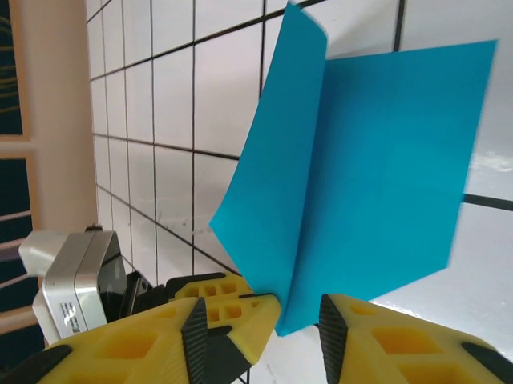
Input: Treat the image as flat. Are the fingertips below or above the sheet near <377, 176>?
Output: The fingertips appear below the sheet near <377, 176> in the image.
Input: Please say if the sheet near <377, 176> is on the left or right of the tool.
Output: Confirmed: right.
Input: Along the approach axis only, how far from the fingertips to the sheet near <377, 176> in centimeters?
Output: 8.4 cm ahead.
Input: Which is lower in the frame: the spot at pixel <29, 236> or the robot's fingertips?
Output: In the frame, the robot's fingertips appear lower than the spot at pixel <29, 236>.
